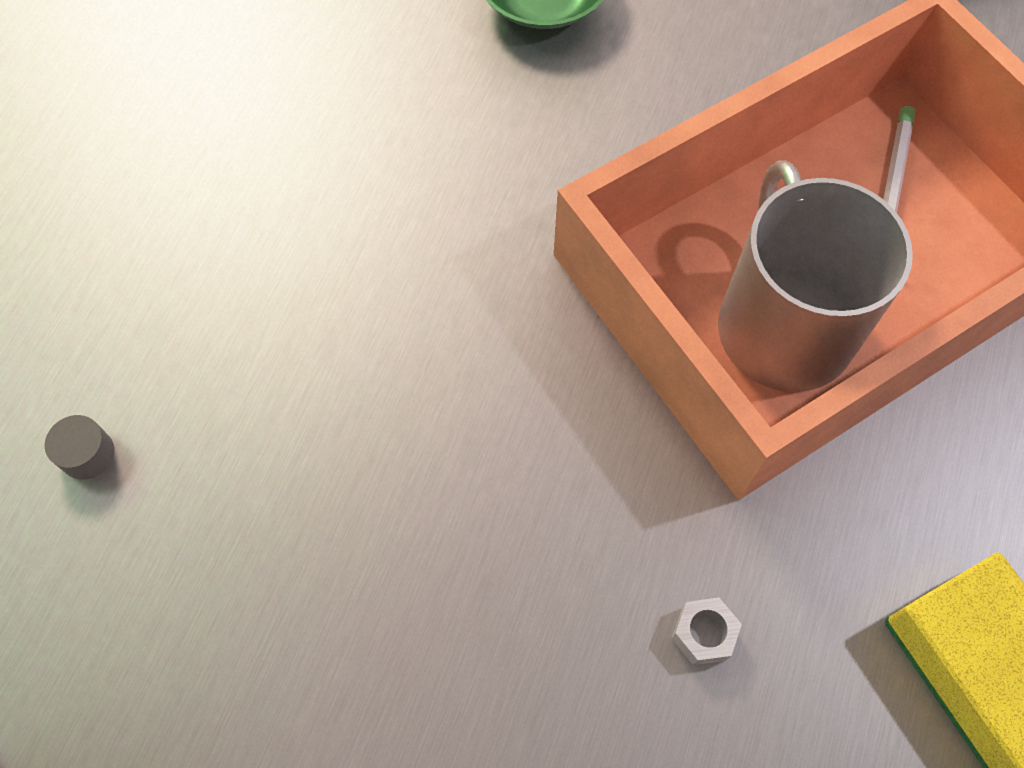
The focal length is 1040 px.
need distance the mug seen at (818, 267) to the cylinder seen at (79, 447)
No need to be exact.
=> 0.46 m
The nut seen at (723, 621) — depth? No need to be exact.
=> 0.58 m
How far away does the cylinder seen at (79, 447) sit from the point where this was shot? No need to be exact.
=> 0.61 m
